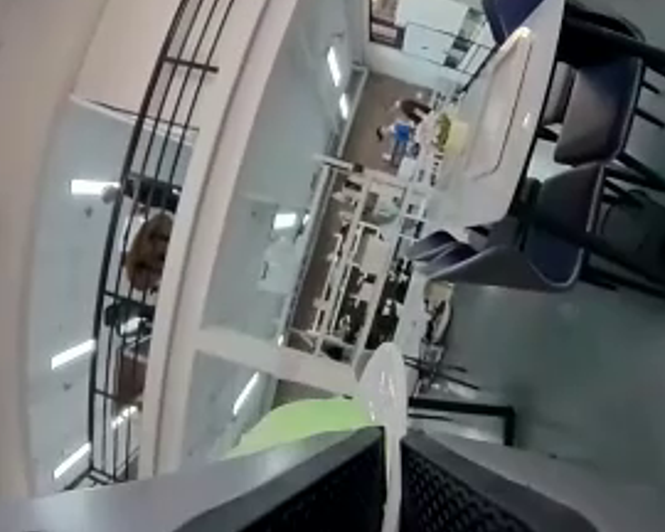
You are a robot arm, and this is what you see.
Input: Does the camera see the spot at (661, 166) from a shorter distance than the spot at (523, 65)?
A. Yes
B. No
Output: B.
Input: Which is further into the scene, the spot at (639, 378) or the spot at (168, 350)?
A. the spot at (168, 350)
B. the spot at (639, 378)
Output: A.
Input: quick check: the spot at (129, 390) or the spot at (616, 405) closer to cam?
A. the spot at (616, 405)
B. the spot at (129, 390)
Output: A.
Input: For this image, determine the depth of the spot at (156, 360).
A. 9854 millimetres
B. 6141 millimetres
C. 3827 millimetres
D. 2385 millimetres
Output: C.
